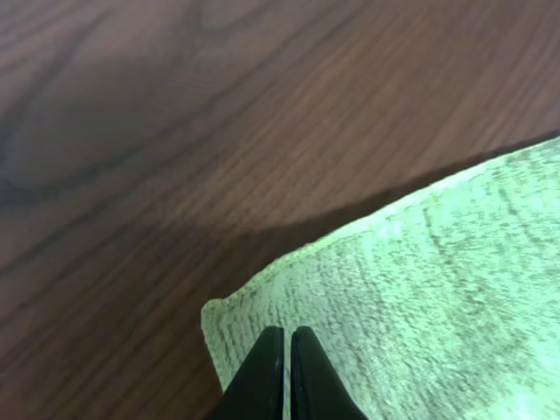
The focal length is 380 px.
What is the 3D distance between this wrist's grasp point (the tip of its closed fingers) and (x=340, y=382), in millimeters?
32

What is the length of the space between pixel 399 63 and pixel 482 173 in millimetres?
65

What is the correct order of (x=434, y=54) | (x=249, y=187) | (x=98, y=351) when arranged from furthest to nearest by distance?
(x=434, y=54) → (x=249, y=187) → (x=98, y=351)

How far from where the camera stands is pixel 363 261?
0.14 meters

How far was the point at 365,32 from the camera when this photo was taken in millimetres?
187

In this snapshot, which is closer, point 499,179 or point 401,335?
point 401,335

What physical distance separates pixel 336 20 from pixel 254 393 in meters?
0.18

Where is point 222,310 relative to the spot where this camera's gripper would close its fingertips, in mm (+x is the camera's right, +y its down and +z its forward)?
(-20, 1, 35)

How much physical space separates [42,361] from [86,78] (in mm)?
119

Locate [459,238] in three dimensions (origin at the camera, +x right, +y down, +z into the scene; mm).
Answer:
(69, 11, 144)

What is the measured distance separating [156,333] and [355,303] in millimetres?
70

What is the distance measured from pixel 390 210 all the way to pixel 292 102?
0.07 m

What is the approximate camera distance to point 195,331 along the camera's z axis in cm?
13.1

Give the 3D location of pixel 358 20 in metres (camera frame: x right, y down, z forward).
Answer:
(0.040, -0.096, 0.190)

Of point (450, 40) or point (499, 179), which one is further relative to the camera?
point (450, 40)

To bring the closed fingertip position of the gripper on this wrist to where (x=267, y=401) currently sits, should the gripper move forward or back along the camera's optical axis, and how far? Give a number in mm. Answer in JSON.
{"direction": "back", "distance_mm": 34}

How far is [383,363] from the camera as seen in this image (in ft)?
0.42

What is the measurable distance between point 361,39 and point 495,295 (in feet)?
0.43

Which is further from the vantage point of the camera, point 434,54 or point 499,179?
point 434,54

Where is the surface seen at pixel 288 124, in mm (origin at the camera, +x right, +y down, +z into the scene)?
(4, -37, 165)

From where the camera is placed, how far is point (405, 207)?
0.484 ft

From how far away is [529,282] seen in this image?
0.14m

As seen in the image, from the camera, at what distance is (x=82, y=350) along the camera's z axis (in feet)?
0.42

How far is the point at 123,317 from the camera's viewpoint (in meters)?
0.13

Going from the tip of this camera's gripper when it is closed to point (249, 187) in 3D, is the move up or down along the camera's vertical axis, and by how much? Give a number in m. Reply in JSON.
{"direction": "up", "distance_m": 0.043}

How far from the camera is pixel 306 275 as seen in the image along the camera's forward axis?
0.440 feet

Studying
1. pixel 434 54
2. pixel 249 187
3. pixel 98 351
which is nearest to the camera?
pixel 98 351
